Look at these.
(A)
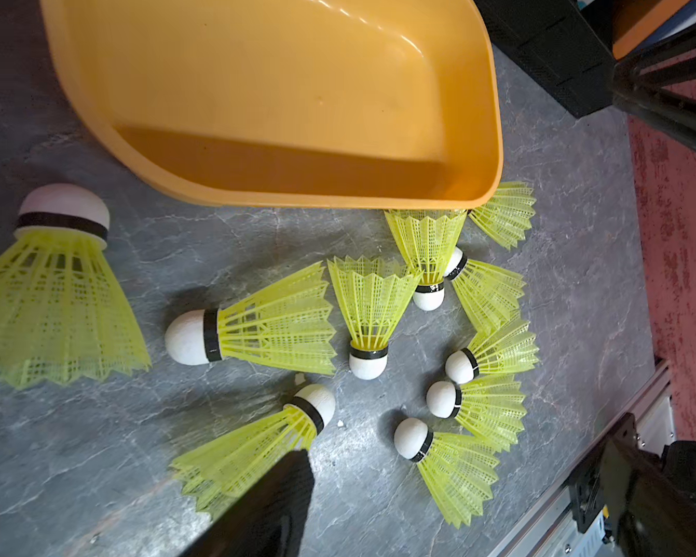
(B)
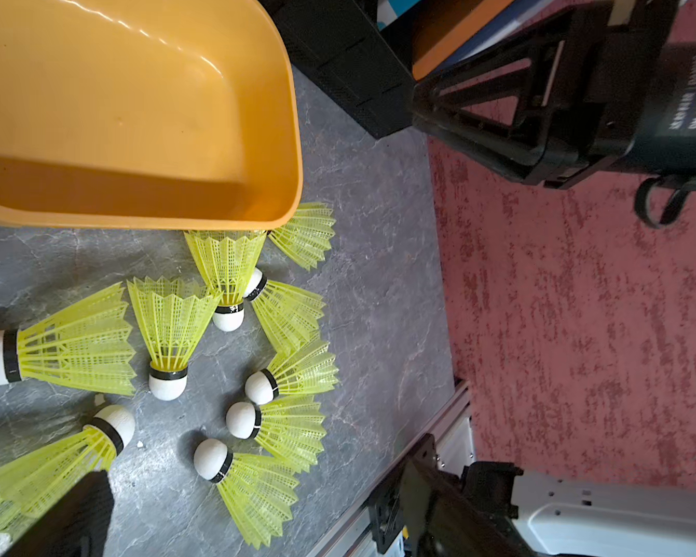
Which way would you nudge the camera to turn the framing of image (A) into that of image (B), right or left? right
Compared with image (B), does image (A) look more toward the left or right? left
